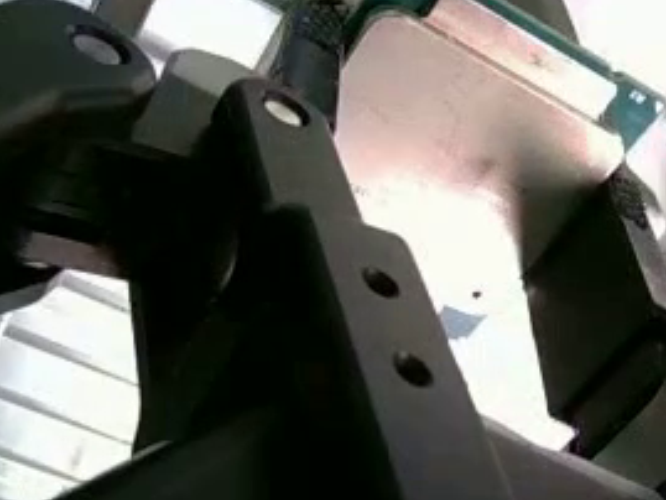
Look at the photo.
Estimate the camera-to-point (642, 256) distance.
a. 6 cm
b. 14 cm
b
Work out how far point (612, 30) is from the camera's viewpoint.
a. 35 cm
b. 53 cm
a
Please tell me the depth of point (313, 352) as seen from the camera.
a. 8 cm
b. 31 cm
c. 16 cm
a
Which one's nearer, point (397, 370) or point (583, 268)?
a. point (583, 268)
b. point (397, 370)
b
